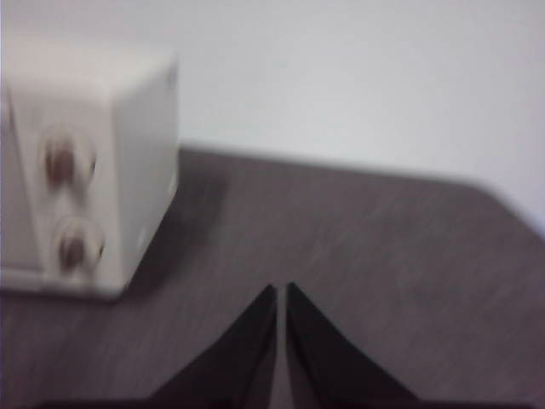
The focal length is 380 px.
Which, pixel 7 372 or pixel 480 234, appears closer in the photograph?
pixel 7 372

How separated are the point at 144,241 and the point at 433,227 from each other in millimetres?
414

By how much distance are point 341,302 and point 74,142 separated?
0.28 m

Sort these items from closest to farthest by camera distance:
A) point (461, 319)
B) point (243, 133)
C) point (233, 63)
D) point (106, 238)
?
point (106, 238) → point (461, 319) → point (233, 63) → point (243, 133)

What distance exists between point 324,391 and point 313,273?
365 mm

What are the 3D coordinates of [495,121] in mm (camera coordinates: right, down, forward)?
(410, -156, 734)

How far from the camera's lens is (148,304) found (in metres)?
0.35

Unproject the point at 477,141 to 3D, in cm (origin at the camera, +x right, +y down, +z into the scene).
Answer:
(38.8, -12.0, 75.6)

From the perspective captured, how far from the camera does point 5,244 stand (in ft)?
1.00

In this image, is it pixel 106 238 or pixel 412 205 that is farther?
pixel 412 205

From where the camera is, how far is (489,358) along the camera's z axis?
0.36 meters

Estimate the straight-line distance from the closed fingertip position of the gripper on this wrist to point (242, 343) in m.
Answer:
0.04

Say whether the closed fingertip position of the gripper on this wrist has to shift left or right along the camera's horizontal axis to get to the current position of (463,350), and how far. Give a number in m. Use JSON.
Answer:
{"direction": "right", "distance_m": 0.172}

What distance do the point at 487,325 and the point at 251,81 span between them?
52.7 cm

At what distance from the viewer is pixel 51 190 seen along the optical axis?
27.8 cm

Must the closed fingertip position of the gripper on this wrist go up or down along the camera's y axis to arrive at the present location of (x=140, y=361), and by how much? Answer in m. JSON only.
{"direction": "down", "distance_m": 0.093}

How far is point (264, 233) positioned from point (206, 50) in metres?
0.37

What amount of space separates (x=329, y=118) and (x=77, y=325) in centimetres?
55.3

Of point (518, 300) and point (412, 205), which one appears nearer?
point (518, 300)

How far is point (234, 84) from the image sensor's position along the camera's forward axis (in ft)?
2.28

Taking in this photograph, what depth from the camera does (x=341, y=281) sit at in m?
0.42

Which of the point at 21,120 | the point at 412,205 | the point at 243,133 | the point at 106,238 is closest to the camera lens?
the point at 21,120

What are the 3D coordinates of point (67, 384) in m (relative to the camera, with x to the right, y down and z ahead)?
(-0.150, 0.129, 0.272)

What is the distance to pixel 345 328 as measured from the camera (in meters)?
0.36

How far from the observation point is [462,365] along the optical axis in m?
0.34

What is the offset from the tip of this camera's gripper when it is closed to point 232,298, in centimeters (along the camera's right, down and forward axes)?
(-4.7, 6.3, 25.0)

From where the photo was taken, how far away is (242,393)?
67mm
